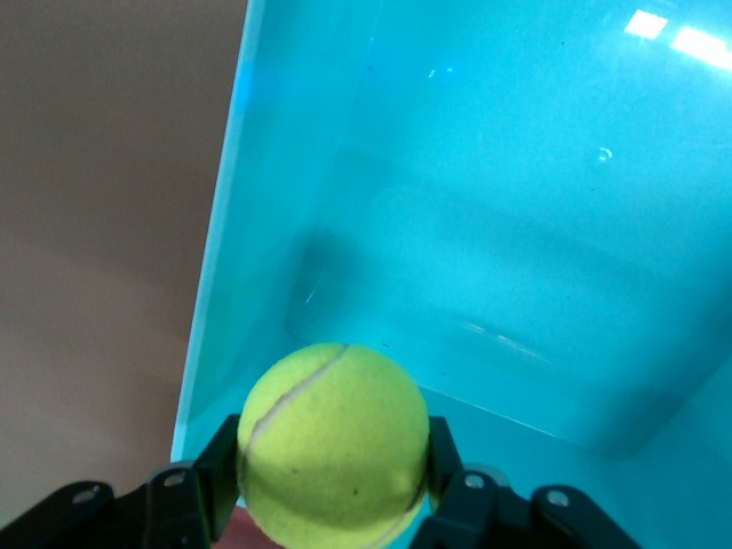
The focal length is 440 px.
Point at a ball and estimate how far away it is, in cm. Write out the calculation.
Location: (334, 444)
Opposite edges: (238, 446), (428, 446)
Size in the image = 428 - 238 = 190 px
True size ≈ 5.6 cm
Distance = focal length · true size / size in the image = 440 · 5.6 / 190 = 13.0 cm
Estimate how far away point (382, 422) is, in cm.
12.5
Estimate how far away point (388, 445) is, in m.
0.123
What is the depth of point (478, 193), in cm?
20.8
